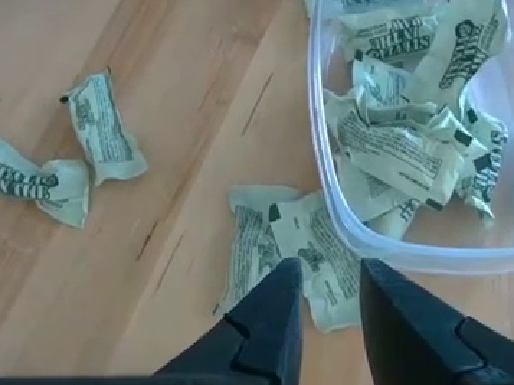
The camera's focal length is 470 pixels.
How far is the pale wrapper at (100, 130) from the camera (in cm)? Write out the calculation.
Physical size ≈ 2.0 cm
Endpoints: (78, 140), (122, 122)
Apparent size = sqrt((122 - 78)^2 + (140 - 122)^2) = 48 px
Distance from the camera = focal length * physical size / apparent size = 470 * 2.0 / 48 = 19.6 cm
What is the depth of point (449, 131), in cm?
17.3
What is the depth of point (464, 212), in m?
0.20
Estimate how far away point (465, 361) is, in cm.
6.3
